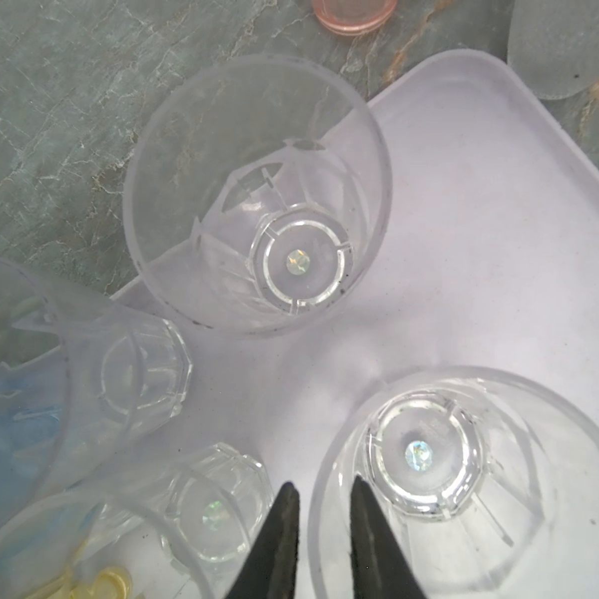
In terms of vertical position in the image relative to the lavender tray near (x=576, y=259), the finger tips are further down.
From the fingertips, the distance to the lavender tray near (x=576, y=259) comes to 166 millimeters.
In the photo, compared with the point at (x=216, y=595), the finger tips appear higher.
